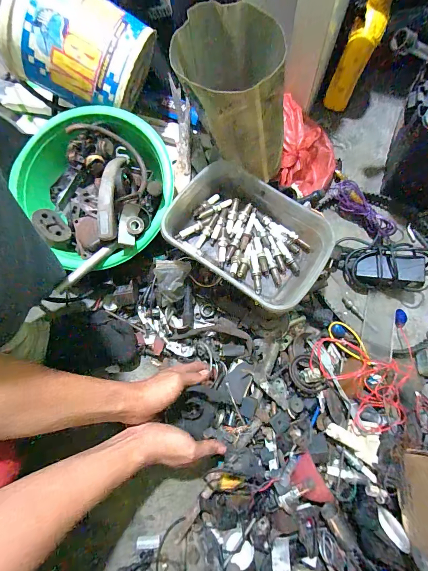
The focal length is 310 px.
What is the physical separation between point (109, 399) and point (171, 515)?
24.9cm

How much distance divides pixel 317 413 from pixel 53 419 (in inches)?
14.38

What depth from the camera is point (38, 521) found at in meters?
0.330

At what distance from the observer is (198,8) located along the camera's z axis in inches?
17.39

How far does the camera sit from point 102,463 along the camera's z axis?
389mm

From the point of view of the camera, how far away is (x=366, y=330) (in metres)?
0.546

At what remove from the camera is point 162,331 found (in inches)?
21.87

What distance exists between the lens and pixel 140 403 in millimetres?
411

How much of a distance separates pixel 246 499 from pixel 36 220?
549 millimetres

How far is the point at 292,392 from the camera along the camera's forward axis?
1.637ft

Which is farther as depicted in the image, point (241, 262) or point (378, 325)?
point (378, 325)

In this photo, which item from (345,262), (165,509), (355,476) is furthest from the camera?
(345,262)

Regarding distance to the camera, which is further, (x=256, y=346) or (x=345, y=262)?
(x=345, y=262)

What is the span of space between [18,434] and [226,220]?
39.7 centimetres

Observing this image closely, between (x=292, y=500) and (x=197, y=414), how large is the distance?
0.562 feet

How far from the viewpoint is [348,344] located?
0.518 m

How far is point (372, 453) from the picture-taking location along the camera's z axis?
45.9cm

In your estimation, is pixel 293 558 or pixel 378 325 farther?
pixel 378 325

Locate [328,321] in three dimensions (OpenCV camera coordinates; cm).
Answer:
(20.3, 6.3, 53.5)

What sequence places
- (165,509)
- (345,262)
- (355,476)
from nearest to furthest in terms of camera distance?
1. (355,476)
2. (165,509)
3. (345,262)

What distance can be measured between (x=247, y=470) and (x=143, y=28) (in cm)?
69.1

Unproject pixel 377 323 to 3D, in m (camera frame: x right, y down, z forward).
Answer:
(0.298, 0.068, 0.548)

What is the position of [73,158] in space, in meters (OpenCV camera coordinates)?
(-0.235, -0.215, 0.513)
